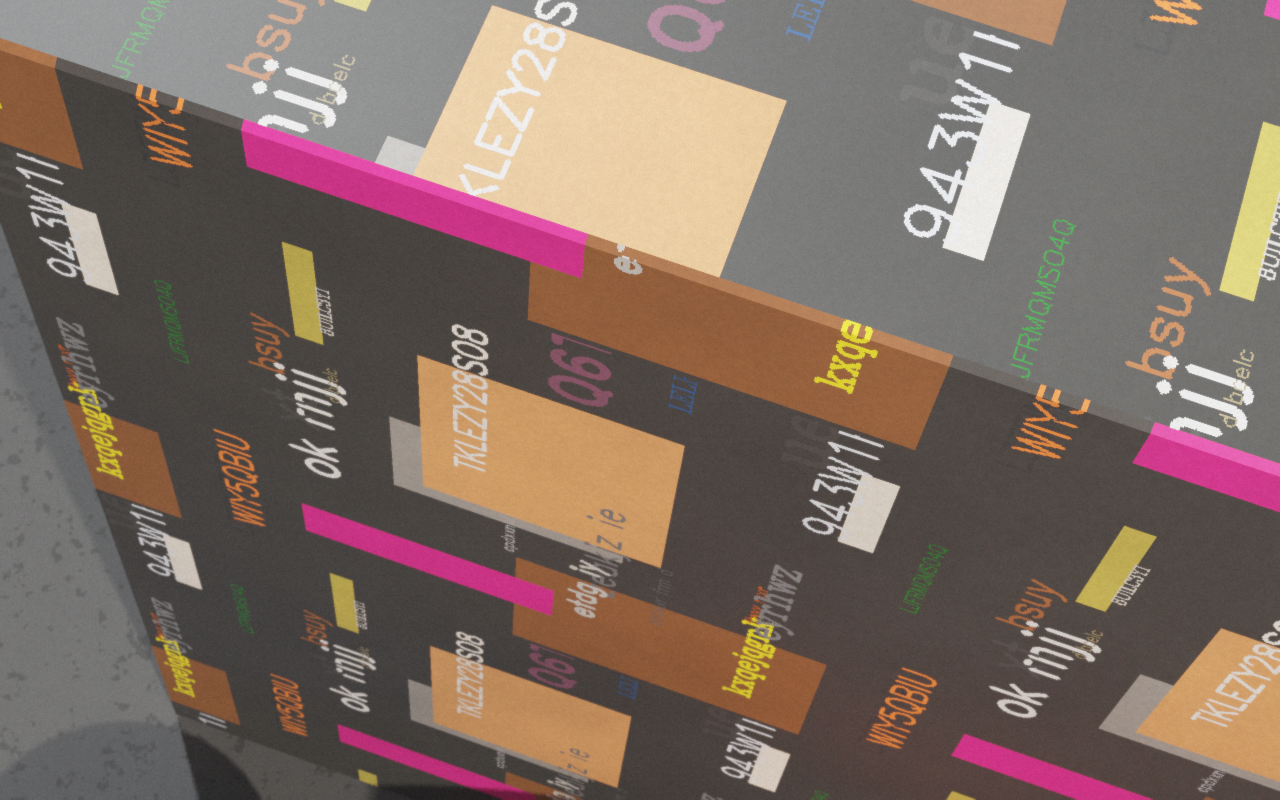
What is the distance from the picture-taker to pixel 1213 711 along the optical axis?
0.251 metres

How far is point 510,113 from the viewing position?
0.702 feet

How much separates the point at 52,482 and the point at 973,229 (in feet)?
0.809

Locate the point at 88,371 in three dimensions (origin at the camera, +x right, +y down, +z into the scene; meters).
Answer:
(-0.067, -0.003, 0.275)

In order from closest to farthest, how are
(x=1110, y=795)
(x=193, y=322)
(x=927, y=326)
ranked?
(x=927, y=326), (x=193, y=322), (x=1110, y=795)

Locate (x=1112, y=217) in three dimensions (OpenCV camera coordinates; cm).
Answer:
(4.4, -1.7, 21.3)

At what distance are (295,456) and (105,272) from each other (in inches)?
1.50

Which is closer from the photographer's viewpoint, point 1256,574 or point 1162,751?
point 1256,574

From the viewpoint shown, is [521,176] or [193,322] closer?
[521,176]

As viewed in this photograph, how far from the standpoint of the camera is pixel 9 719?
0.393 m

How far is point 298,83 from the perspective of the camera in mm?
214

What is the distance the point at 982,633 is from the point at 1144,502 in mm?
42

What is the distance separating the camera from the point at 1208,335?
8.20 inches

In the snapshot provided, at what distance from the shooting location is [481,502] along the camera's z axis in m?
0.269

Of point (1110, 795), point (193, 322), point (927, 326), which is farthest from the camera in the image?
point (1110, 795)

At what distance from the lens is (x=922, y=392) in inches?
8.33

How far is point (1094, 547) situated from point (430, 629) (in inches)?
4.54

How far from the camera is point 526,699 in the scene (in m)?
0.325

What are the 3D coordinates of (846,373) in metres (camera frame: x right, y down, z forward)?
(0.019, -0.002, 0.213)

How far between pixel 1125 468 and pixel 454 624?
0.402 ft

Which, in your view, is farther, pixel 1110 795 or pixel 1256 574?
pixel 1110 795

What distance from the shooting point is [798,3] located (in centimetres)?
22.2

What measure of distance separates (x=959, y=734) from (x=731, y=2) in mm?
105
